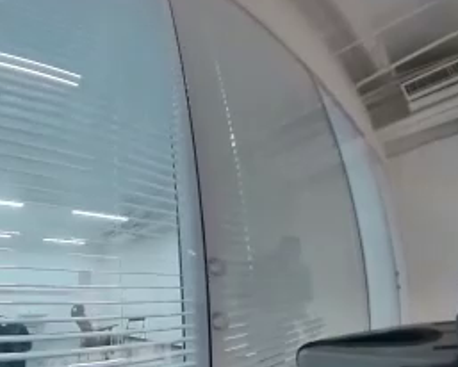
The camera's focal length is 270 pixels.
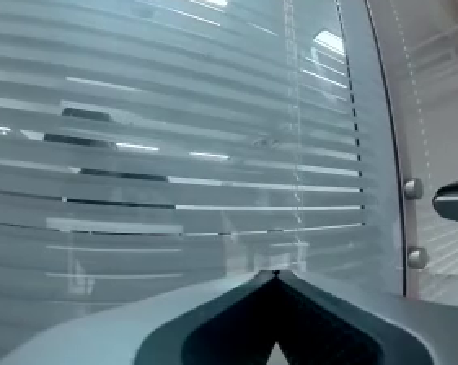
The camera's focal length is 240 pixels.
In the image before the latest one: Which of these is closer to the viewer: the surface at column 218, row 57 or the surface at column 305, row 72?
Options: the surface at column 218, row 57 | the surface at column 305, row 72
the surface at column 218, row 57

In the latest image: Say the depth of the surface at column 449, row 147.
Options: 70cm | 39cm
39cm

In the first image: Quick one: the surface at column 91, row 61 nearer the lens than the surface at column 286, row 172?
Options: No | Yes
Yes

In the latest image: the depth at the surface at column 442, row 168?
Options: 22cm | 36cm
36cm

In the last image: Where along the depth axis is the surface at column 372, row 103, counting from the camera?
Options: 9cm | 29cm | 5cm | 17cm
29cm

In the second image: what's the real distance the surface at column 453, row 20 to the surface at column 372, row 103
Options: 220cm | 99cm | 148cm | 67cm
99cm

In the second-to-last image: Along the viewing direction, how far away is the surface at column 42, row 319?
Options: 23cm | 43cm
23cm

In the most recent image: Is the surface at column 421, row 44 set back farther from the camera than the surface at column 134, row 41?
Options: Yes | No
Yes

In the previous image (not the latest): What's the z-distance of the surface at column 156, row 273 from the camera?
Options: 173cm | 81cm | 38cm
38cm

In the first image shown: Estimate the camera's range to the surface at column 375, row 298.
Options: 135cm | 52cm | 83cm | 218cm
135cm

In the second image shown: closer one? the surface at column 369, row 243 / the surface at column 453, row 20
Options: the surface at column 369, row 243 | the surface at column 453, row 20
the surface at column 369, row 243

